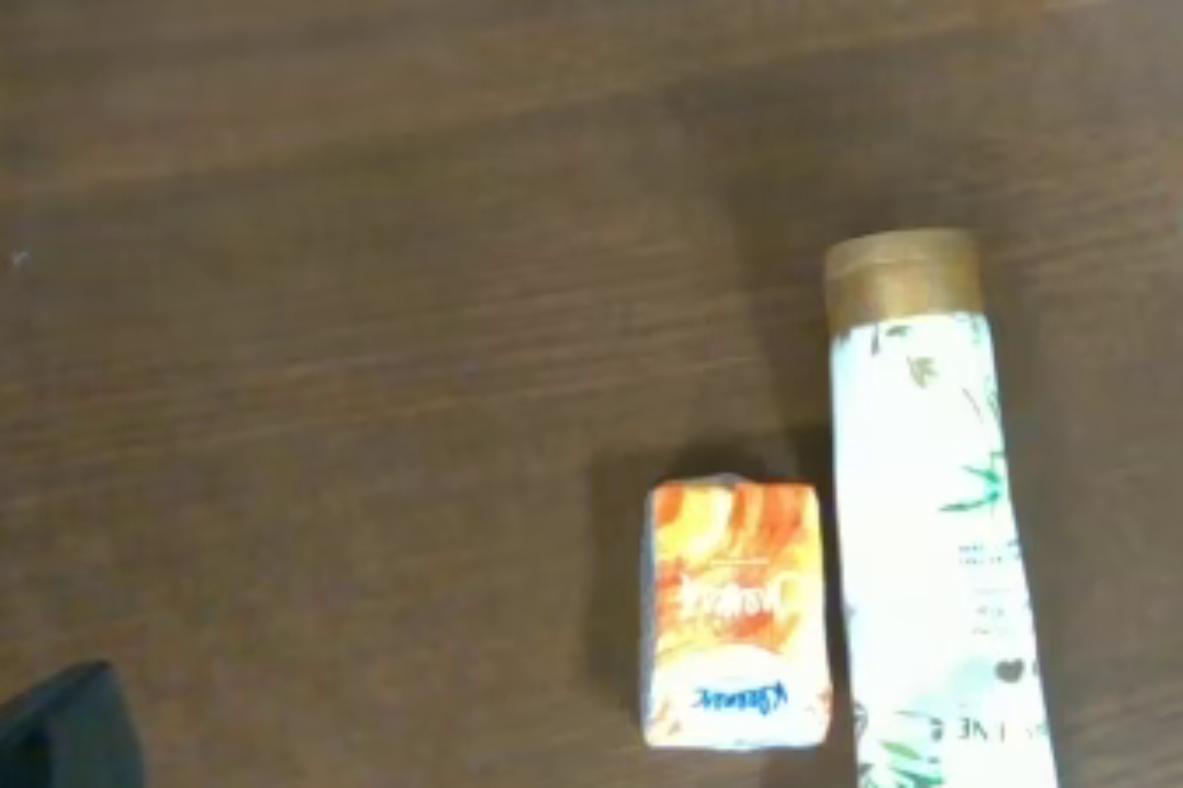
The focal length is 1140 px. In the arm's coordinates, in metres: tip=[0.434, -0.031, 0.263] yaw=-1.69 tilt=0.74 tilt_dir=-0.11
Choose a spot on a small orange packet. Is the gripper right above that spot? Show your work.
Small orange packet: at (740, 695)
Going straight down, the gripper lands at: (703, 675)
Gap right in the image ≈ 0.012 m
Gap up in the image ≈ -0.006 m
Image right, in the arm's axes = (cos(yaw), sin(yaw)) = (cos(-1.69), sin(-1.69)) = (-0.119, -0.993)
Image up, in the arm's axes = (-sin(yaw), cos(yaw)) = (0.993, -0.119)
Move = gap right × image right + gap up × image up = 0.012 × (-0.119, -0.993) + (-0.006) × (0.993, -0.119) = (-0.007, -0.011) m
Target = tip + move = (0.434, -0.031) + (-0.007, -0.011) = (0.427, -0.042) m
Length of the move = √((-0.007)² + (-0.011)²) = 0.013 m
Lined up (within 0.02 m)? 0.013 < 0.02, so yes
